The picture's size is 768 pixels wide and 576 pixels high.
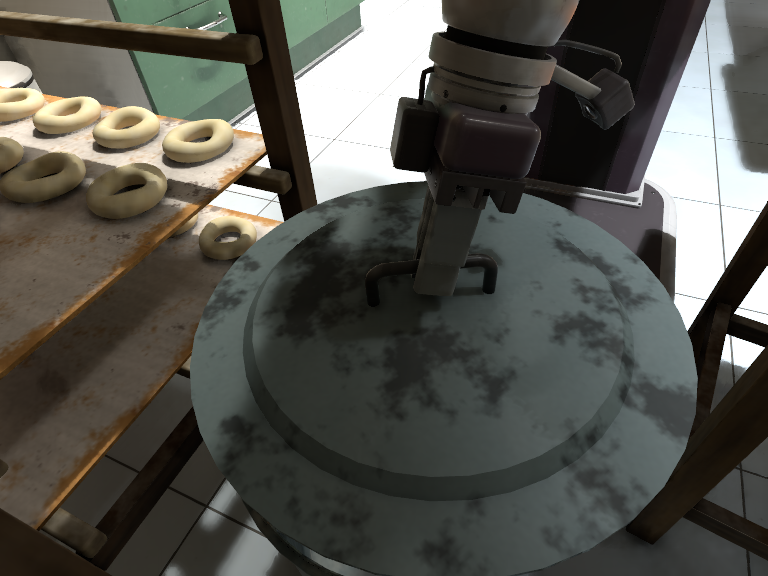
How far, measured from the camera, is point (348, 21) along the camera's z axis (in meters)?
2.402

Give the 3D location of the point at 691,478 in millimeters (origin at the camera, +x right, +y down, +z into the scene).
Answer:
(374, 232, 576)

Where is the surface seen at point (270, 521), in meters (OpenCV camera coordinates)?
(-0.066, 0.135, 0.273)

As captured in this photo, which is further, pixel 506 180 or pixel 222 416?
pixel 222 416

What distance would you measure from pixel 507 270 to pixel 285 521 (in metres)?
0.244

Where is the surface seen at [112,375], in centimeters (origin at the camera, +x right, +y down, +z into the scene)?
(-35.3, 11.4, 61.6)

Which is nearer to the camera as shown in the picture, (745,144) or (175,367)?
(175,367)

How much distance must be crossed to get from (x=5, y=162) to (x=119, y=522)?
0.511 meters

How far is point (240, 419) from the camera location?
32.0 centimetres

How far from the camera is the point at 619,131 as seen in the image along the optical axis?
2.726 ft

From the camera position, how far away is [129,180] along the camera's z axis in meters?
0.609

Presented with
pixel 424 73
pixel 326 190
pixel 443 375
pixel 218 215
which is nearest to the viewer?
pixel 424 73

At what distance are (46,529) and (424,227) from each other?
1.648 feet

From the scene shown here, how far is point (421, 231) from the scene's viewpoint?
0.337 m

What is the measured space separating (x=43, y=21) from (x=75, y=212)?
0.257 m

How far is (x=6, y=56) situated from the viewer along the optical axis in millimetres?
1504

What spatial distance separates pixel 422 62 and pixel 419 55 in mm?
94

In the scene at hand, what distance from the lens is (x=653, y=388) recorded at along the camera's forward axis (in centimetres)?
31.7

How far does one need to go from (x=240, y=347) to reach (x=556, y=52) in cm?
72.9

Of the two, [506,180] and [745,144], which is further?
[745,144]

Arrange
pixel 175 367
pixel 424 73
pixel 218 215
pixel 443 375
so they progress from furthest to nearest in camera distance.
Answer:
pixel 218 215, pixel 175 367, pixel 443 375, pixel 424 73

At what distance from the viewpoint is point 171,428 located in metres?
0.900

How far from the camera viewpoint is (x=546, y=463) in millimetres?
279
